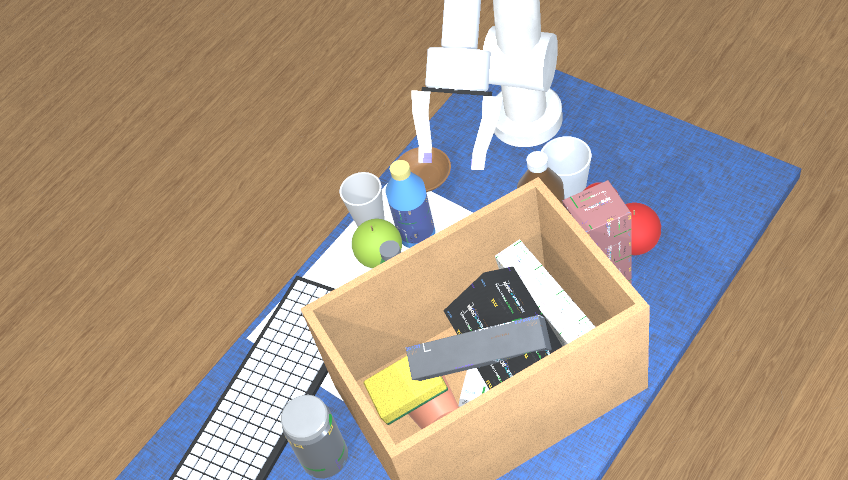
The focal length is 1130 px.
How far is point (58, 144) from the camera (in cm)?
320.9
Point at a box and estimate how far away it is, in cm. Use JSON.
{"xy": [546, 293], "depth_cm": 154.2}
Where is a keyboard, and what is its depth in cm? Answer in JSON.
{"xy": [259, 396], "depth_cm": 168.7}
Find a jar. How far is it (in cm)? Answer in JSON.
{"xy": [314, 436], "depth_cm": 151.2}
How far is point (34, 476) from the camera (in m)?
2.598
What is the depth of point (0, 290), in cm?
293.1
